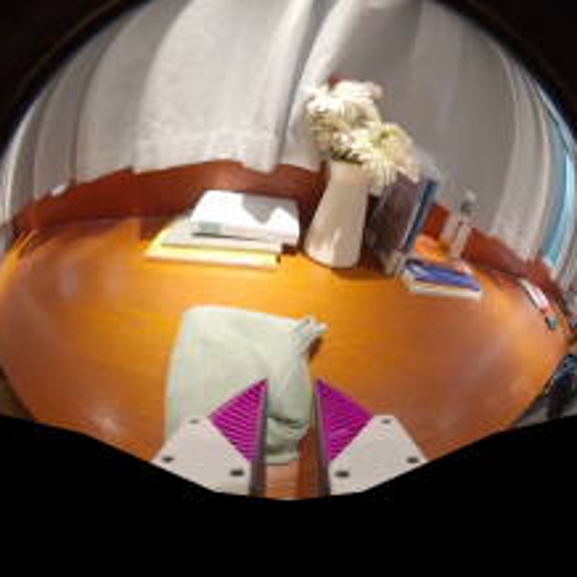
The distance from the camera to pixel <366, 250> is 57.2 cm.
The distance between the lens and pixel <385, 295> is 43.9 cm.
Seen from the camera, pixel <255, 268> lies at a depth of 43.8 cm.
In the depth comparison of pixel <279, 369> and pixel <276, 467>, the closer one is pixel <276, 467>.
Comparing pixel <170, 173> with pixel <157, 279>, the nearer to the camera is pixel <157, 279>.
